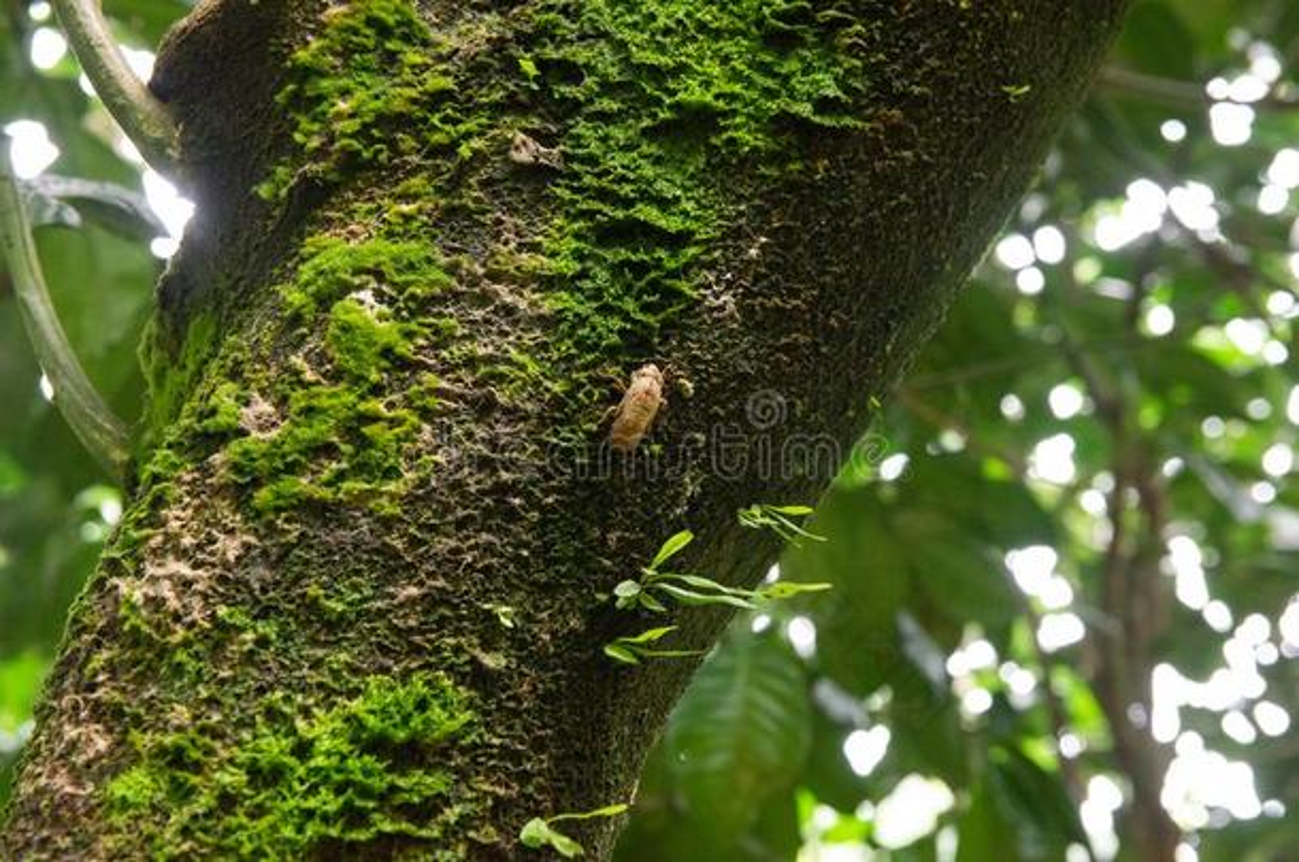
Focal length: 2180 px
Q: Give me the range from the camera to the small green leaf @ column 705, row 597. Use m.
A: ~0.685 m
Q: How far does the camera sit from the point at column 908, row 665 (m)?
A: ~1.417 m
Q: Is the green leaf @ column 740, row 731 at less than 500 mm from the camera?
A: no
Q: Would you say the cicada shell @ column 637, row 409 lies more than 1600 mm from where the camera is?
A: no
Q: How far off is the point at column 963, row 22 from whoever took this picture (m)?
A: ~0.741 m
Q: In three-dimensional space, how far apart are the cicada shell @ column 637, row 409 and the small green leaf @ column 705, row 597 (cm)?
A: ~6.3 cm
